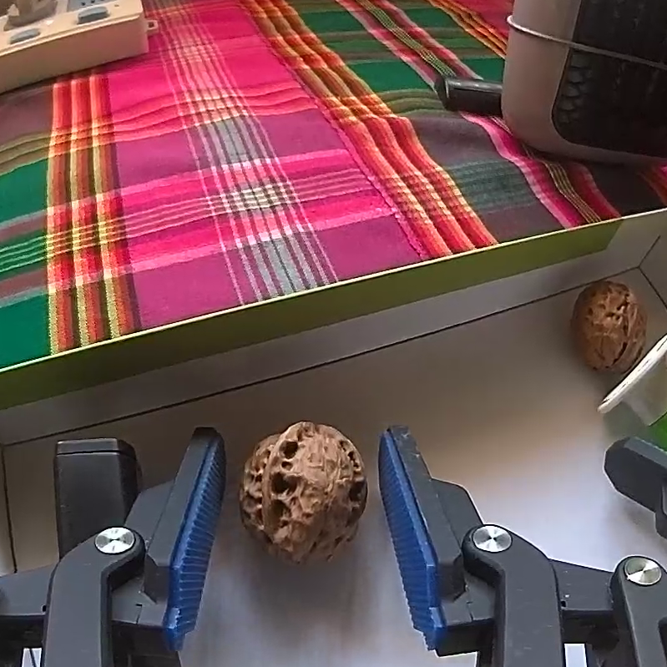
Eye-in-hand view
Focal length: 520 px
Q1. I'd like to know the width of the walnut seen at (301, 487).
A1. About 0.028 metres.

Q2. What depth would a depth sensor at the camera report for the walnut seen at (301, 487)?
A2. Its depth is about 0.100 metres.

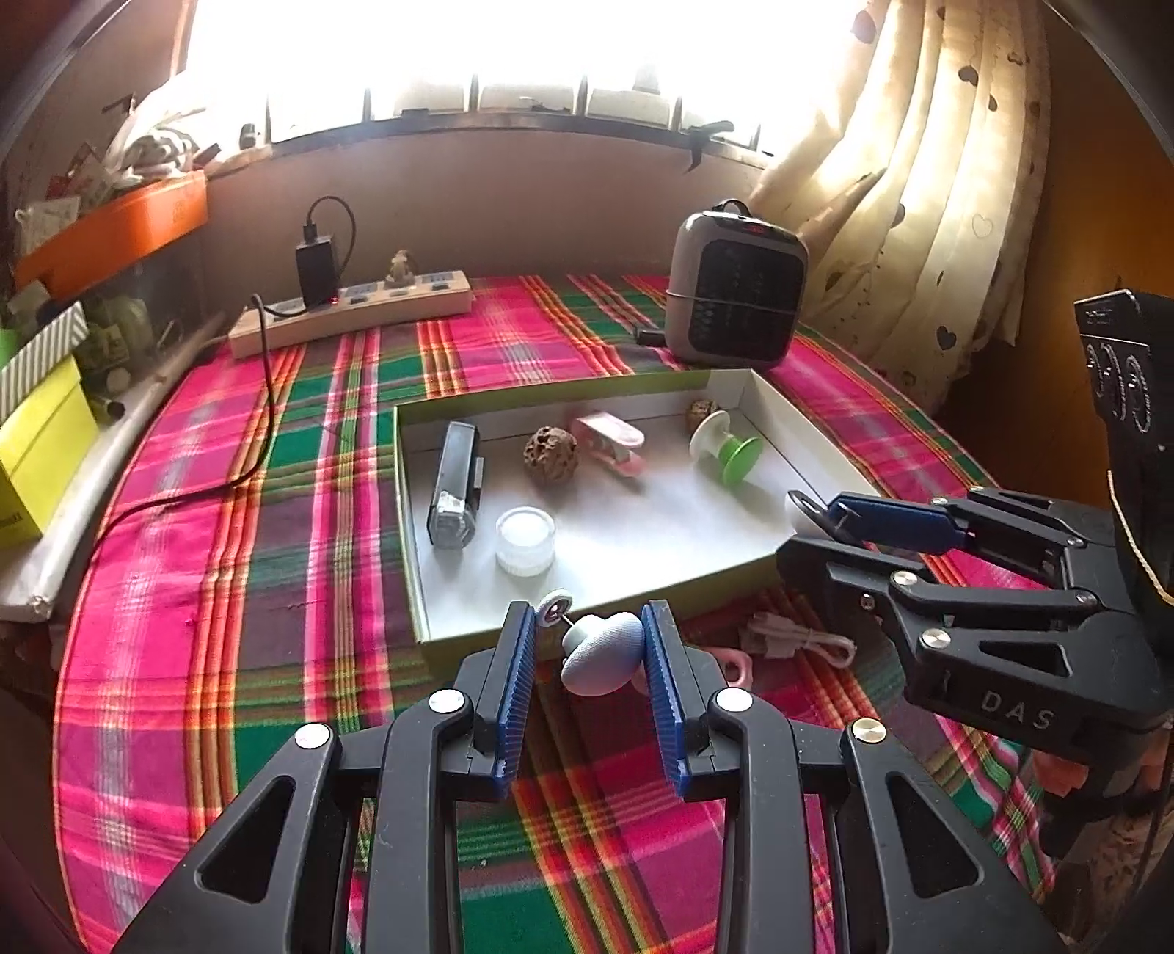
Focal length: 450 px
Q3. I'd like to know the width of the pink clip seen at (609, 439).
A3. About 0.026 metres.

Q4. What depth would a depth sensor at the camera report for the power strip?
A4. Its depth is about 0.386 metres.

